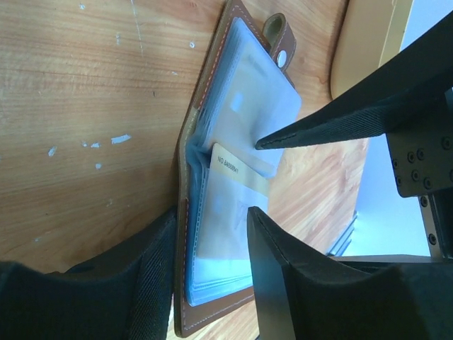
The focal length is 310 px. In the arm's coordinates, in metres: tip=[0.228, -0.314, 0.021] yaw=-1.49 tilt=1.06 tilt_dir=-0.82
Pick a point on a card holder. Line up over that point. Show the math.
Card holder: pixel (191, 316)
Going straight down, the gripper lands at: (211, 211)
Gap right in the image ≈ -0.018 m
Gap up in the image ≈ -0.049 m
Image right, in the arm's axes = (cos(yaw), sin(yaw)) = (cos(-1.49), sin(-1.49)) = (0.081, -0.997)
Image up, in the arm's axes = (-sin(yaw), cos(yaw)) = (0.997, 0.081)
Move = gap right × image right + gap up × image up = -0.018 × (0.081, -0.997) + (-0.049) × (0.997, 0.081) = (-0.050, 0.014) m
Target = tip + move = (0.228, -0.314) + (-0.050, 0.014) = (0.178, -0.300) m
Distance to move = √((-0.050)² + 0.014²) = 0.052 m
Lined up before moving (within 0.02 m)? 0.052 ≥ 0.02, so no
